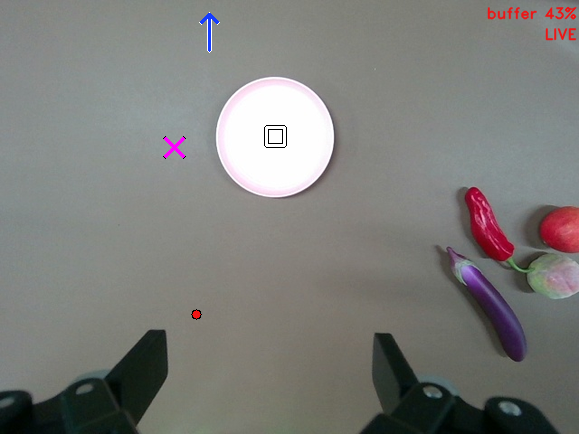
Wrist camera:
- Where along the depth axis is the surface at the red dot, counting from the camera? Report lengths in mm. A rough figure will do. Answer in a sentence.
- The camera is separated from the surface at the red dot by 657 mm.
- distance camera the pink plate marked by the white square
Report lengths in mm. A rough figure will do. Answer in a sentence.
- The pink plate marked by the white square appears at a camera distance of 604 mm.
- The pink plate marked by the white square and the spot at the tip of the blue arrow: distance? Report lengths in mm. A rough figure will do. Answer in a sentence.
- A straight line from the pink plate marked by the white square to the spot at the tip of the blue arrow would be 232 mm long.
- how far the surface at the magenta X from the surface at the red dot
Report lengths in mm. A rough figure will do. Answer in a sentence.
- The surface at the magenta X and the surface at the red dot are 308 mm apart.
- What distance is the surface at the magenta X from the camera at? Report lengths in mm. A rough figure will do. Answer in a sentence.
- The surface at the magenta X lies at roughly 617 mm from the camera.
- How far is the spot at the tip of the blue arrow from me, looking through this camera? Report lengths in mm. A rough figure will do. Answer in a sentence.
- From the lens, the spot at the tip of the blue arrow is about 586 mm away.
